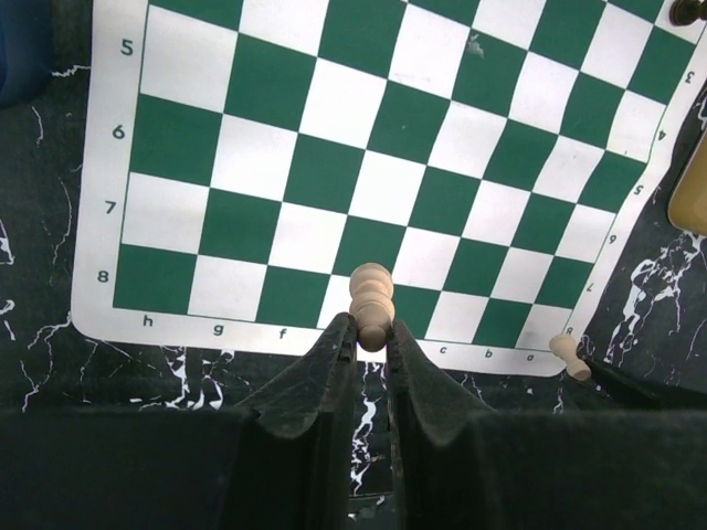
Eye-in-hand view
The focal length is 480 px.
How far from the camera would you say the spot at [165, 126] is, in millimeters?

Approximately 228 mm.

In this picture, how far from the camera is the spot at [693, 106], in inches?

Approximately 11.7 in.

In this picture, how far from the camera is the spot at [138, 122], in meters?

Approximately 0.224 m.

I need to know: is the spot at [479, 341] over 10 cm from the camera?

Yes.

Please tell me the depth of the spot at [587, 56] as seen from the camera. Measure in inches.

Approximately 10.4 in.

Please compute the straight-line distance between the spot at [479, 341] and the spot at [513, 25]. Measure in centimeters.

Approximately 19.8 cm.

